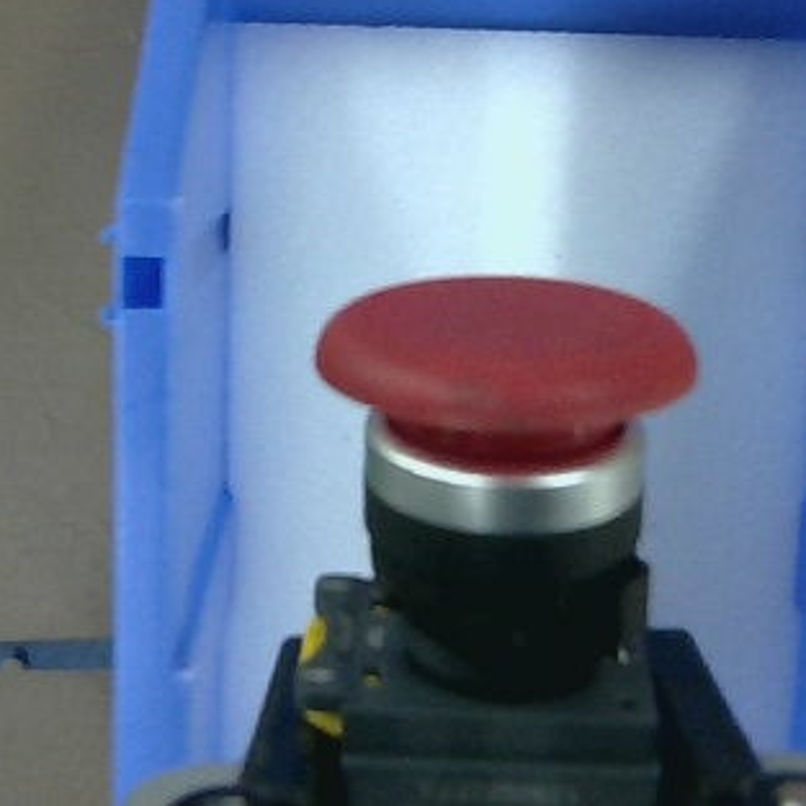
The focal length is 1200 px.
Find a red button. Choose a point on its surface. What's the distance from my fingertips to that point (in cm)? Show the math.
Where the fingertips would meet: pixel (482, 706), depth ~ 16.0 cm
Red button: pixel (495, 372), depth ~ 12.2 cm
Ahead = object depth - fingertip depth = 12.2 - 16.0 = -3.8 cm
Right of the fingertips ~ -0.1 cm
Down from the fingertips ~ -4.8 cm
Straight-line distance = sqrt(ahead**2 + right**2 + down**2) = sqrt((-3.8)**2 + (-0.1)**2 + (-4.8)**2) = 6.1 cm
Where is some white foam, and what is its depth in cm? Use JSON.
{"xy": [642, 166], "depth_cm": 34.5}
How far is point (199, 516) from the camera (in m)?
0.286
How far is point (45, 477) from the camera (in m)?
0.377
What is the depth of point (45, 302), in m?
0.370
